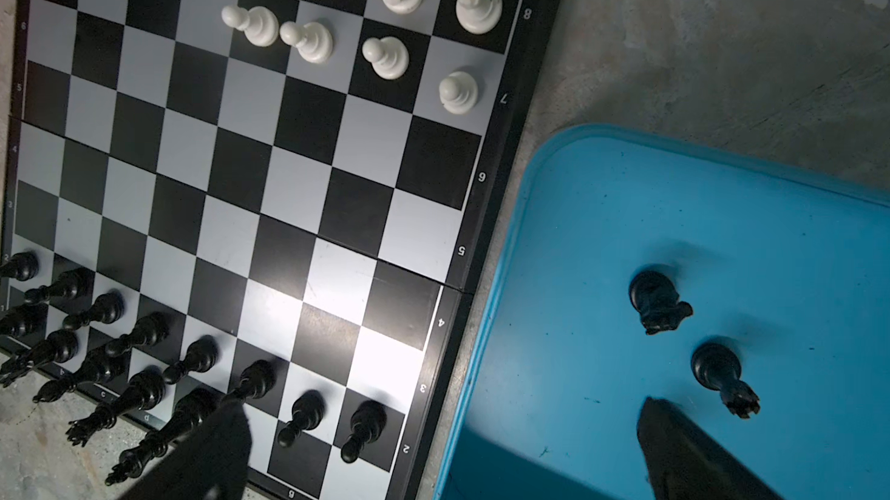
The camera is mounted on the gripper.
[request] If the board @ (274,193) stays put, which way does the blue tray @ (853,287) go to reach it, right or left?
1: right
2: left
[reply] 2: left
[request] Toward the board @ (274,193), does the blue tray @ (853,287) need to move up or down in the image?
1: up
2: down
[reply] 1: up
